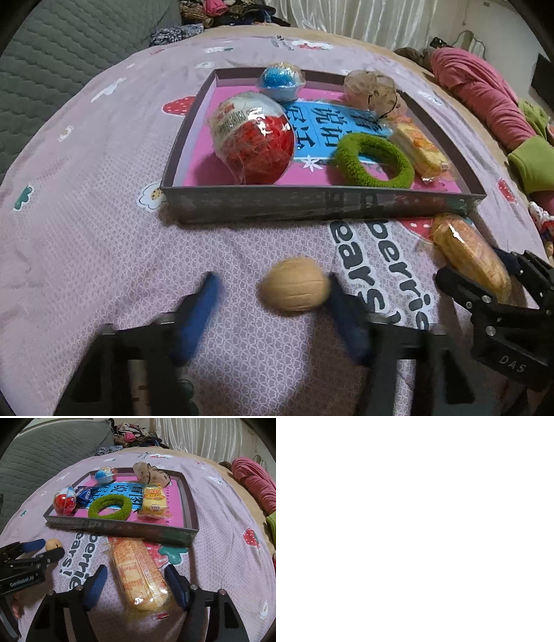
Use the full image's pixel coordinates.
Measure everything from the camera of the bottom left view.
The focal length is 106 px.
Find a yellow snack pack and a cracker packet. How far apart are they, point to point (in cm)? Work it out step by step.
Yellow snack pack: pixel (154, 500), depth ~ 15.7 cm
Cracker packet: pixel (138, 571), depth ~ 9.1 cm
Offset across the image ~ 9.1 cm
Depth offset = 15.7 - 9.1 = 6.6 cm
Distance = sqrt(offset across the image**2 + depth offset**2) = sqrt(9.1**2 + 6.6**2) = 11.2 cm
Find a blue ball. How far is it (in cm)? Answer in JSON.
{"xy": [104, 474], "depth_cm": 23.1}
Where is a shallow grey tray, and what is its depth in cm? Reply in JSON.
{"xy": [120, 528], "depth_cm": 14.3}
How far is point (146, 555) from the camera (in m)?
0.103
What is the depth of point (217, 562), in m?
0.112
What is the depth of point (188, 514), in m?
0.163
